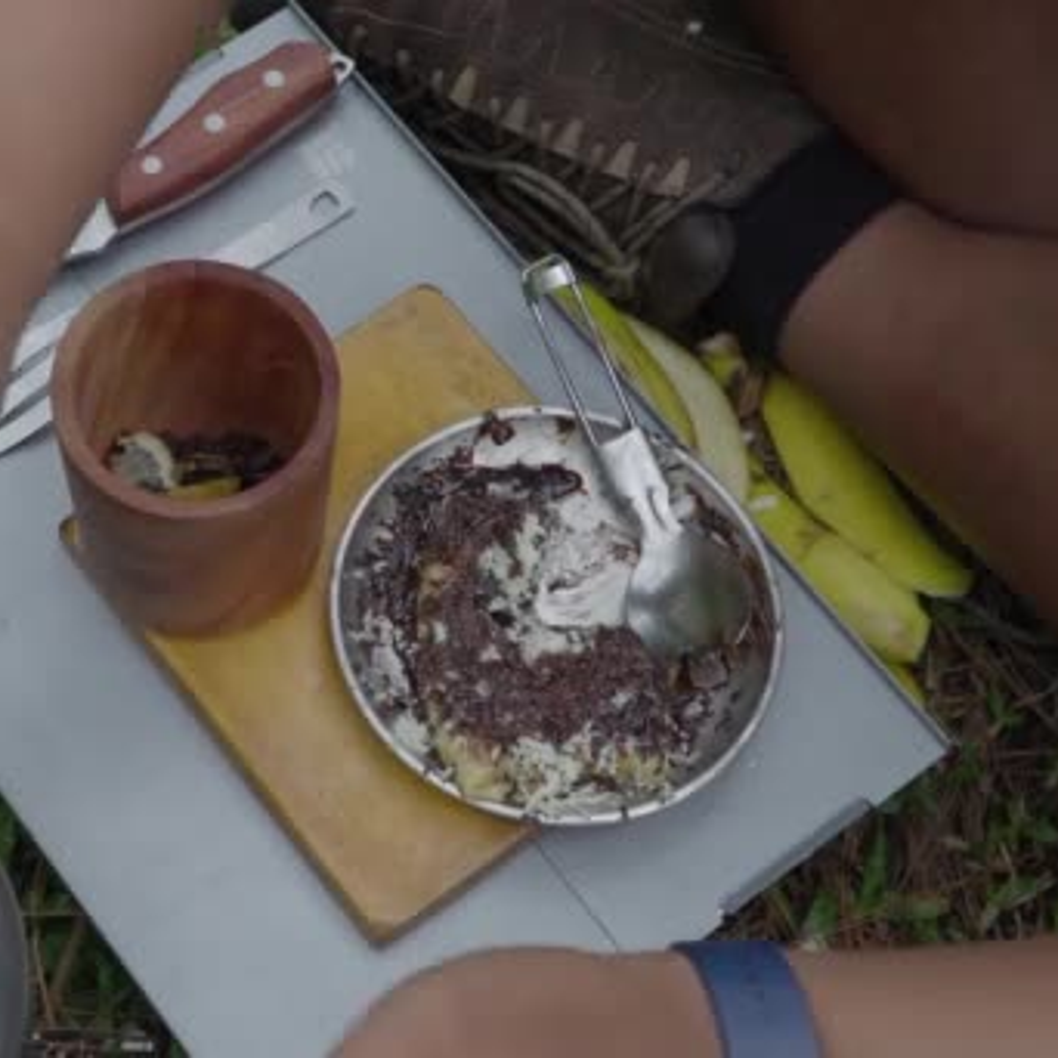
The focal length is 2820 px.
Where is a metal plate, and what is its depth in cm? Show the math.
Position in the image: (731, 697)
Edges: (341, 536), (768, 706)
Size in the image = √((768 - 341)² + (706 - 536)²) = 460 px
Real size ≈ 14.5 cm
Distance = focal length × real size / size in the image = 2820 × 14.5 / 460 = 88.9 cm
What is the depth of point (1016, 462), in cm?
94.8
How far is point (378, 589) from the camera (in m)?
0.903
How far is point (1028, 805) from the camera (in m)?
0.995
